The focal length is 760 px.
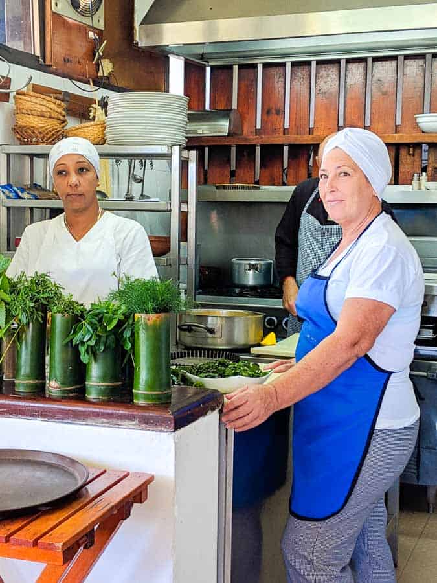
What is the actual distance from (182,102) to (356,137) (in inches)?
85.0

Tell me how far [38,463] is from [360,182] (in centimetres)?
114

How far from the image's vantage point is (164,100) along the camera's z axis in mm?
4012

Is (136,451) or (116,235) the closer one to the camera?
(136,451)

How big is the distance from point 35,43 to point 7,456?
3.19m

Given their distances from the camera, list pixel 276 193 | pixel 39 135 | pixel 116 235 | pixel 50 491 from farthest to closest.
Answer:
1. pixel 276 193
2. pixel 39 135
3. pixel 116 235
4. pixel 50 491

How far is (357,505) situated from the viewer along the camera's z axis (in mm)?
2139

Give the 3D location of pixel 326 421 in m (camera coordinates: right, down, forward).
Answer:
(0.31, 0.37, 2.17)

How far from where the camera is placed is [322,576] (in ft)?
7.07

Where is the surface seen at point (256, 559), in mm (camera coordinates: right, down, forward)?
(122, 857, 2434)

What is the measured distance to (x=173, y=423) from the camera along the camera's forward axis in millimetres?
1651

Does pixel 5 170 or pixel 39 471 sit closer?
pixel 39 471

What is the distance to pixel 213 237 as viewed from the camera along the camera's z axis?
5.50 metres

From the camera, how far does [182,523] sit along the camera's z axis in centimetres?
173

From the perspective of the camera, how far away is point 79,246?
3199 mm

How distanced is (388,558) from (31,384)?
1309 millimetres

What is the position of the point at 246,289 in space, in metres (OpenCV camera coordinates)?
(0.18, -0.01, 4.87)

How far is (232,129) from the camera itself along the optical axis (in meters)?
5.20

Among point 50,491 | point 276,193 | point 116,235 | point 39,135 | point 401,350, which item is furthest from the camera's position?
point 276,193

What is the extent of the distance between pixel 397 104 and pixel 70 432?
3.98 m

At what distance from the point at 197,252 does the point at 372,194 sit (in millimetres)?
2534

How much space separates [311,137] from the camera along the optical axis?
504 centimetres

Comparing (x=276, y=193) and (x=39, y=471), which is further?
(x=276, y=193)
